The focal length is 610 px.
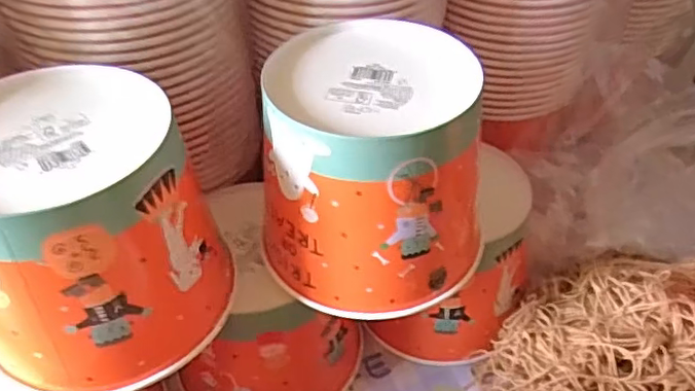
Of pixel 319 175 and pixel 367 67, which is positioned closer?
pixel 319 175

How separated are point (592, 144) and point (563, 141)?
2.6 centimetres

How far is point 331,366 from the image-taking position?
0.482 meters

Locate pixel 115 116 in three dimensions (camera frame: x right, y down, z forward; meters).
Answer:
(-0.131, -0.044, 0.350)

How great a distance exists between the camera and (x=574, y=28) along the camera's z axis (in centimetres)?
50.7

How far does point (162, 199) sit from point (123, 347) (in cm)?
9.0

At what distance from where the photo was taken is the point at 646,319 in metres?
0.453

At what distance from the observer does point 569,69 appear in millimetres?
534

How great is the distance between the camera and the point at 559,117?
57.7 centimetres

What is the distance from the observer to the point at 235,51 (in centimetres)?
45.3

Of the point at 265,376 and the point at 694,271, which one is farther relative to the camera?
the point at 694,271

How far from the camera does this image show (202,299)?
1.229 ft

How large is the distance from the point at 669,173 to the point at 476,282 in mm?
235

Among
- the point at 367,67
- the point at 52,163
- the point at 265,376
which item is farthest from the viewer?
the point at 265,376

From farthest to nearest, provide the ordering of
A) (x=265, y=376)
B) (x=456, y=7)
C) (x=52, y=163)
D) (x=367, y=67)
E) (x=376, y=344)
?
1. (x=376, y=344)
2. (x=456, y=7)
3. (x=265, y=376)
4. (x=367, y=67)
5. (x=52, y=163)

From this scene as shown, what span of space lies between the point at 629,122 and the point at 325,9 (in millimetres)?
336

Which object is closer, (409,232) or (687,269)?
(409,232)

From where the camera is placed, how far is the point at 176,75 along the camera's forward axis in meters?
0.410

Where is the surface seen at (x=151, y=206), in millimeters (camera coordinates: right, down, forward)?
(-102, 6, 320)

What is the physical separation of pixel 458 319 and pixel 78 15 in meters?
0.348

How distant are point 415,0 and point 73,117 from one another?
9.79 inches

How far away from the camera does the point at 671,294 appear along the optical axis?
1.492 ft

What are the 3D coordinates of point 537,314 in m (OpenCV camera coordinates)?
(0.153, 0.096, 0.484)
